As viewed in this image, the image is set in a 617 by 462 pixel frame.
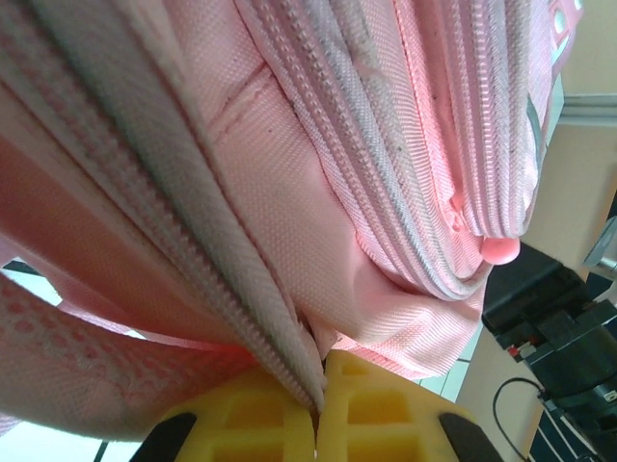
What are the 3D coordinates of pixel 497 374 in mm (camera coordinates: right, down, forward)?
(343, 254, 678)

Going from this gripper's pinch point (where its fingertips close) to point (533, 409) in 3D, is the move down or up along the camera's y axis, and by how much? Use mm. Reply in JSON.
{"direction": "down", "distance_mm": 264}

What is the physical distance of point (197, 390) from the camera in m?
0.076

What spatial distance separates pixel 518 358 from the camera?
246 millimetres

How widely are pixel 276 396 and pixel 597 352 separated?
25.5 centimetres

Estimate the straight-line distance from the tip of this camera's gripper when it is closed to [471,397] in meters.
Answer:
0.718

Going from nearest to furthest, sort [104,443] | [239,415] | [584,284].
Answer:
[239,415]
[104,443]
[584,284]

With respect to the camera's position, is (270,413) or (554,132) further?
(554,132)

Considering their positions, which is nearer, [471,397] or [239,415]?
[239,415]

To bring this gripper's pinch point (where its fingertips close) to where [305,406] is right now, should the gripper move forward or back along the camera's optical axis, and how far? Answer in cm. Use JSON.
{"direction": "back", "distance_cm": 2.8}

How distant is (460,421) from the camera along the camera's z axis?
0.202ft

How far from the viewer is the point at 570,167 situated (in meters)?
0.720

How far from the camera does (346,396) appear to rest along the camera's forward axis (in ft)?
0.230

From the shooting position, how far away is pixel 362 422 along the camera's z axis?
0.225 feet

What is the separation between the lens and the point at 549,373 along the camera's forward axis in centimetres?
24.6

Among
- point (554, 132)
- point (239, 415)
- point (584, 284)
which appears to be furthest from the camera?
point (554, 132)

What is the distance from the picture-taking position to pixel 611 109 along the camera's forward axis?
0.691m

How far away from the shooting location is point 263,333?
0.219ft

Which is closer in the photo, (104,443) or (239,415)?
(239,415)

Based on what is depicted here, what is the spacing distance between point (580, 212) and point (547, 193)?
0.216 ft

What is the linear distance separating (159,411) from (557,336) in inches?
9.88

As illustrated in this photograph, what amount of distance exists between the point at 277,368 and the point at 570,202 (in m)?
0.807

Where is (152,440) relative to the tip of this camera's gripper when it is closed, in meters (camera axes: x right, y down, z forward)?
(-0.024, -0.003, -0.037)

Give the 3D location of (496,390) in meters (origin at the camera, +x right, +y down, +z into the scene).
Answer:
(0.339, 0.280, 0.672)

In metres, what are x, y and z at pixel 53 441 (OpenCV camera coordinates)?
(-0.117, 0.096, 0.174)
